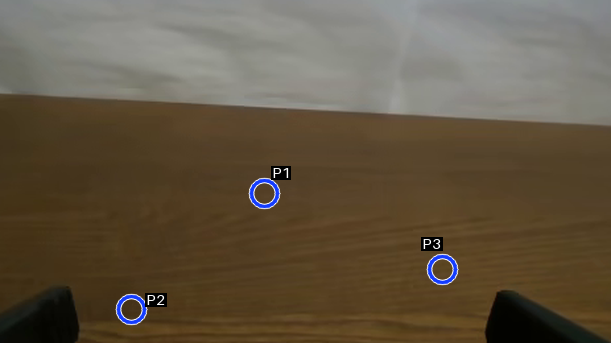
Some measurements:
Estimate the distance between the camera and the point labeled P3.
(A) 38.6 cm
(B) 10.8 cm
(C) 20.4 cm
A
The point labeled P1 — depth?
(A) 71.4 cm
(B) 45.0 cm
B
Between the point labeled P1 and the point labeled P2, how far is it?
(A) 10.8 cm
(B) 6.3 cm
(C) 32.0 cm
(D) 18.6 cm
D
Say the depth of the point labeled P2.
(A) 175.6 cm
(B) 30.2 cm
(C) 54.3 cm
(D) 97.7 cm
B
